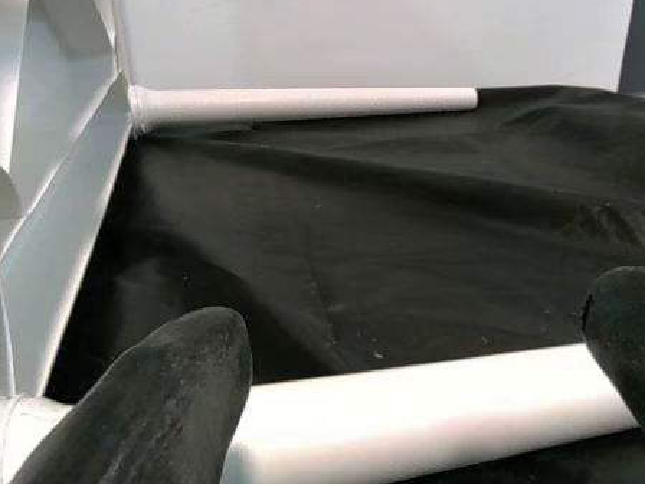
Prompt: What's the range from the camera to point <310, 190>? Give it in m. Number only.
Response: 0.464

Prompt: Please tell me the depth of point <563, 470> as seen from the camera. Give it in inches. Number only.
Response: 7.5

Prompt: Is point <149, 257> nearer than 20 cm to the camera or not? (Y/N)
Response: N

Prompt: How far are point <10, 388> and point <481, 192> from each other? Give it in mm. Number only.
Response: 340

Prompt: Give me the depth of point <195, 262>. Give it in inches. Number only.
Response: 13.4

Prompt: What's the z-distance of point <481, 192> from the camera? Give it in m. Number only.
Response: 0.429

